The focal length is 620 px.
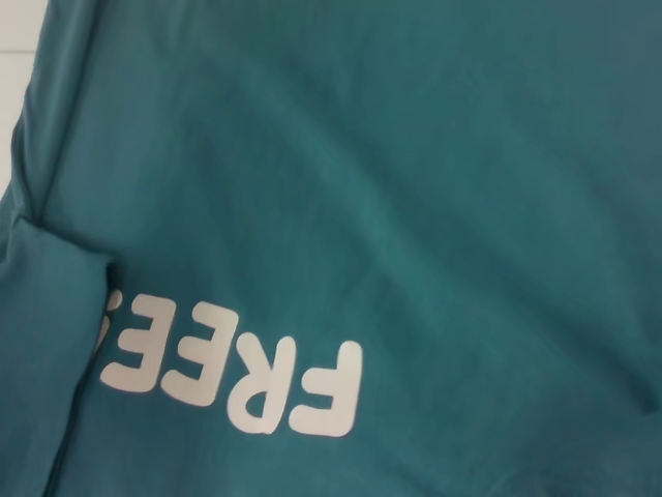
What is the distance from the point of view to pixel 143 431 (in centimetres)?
34.2

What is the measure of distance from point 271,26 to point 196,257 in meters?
0.161

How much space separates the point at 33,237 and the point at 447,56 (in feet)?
0.922

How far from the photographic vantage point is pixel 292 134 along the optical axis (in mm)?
376

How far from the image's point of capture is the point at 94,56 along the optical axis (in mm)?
458

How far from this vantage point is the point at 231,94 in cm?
40.3

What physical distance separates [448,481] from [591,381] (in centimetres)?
7.7

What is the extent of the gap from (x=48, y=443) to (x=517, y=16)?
357 millimetres

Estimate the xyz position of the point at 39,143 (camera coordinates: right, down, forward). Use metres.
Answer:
(-0.207, -0.074, 0.439)

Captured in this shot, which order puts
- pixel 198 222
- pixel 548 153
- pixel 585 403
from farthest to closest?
pixel 198 222 > pixel 548 153 > pixel 585 403

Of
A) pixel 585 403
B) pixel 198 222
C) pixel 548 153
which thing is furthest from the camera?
pixel 198 222

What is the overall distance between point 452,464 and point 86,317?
228 mm

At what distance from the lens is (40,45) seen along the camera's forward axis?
1.567ft

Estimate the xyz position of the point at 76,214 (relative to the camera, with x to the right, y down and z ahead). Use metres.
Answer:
(-0.171, -0.023, 0.413)

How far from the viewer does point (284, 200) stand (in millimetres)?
362

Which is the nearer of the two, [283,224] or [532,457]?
[532,457]

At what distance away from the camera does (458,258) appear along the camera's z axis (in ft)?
1.034

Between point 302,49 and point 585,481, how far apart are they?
289 millimetres

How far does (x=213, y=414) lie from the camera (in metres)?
0.332

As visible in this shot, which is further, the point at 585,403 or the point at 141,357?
the point at 141,357

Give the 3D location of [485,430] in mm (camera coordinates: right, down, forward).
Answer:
(67, 81, 283)

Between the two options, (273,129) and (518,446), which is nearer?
(518,446)

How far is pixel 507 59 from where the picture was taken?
0.346 m
